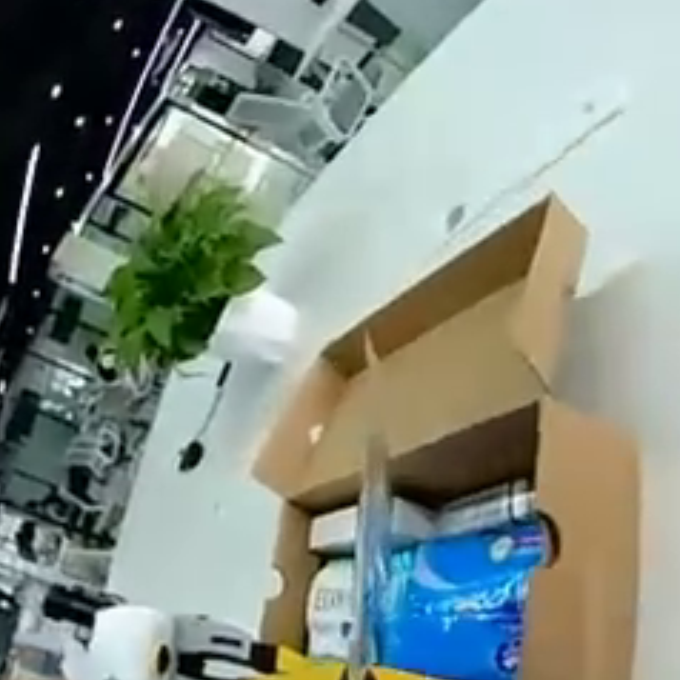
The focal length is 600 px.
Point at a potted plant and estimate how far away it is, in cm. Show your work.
Position in the image: (190, 267)
Opposite edges: (182, 191), (204, 350)
Size in the image = √((204 - 182)² + (350 - 191)²) = 161 px
Actual size ≈ 26.5 cm
Depth = focal length · actual size / size in the image = 600 · 26.5 / 161 = 98.8 cm
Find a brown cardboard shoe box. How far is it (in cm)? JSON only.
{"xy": [470, 344], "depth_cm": 41.9}
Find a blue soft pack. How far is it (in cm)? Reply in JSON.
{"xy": [455, 587], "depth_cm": 33.7}
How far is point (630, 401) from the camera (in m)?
0.35
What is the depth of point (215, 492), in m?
1.06
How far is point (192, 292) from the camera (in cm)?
91.2
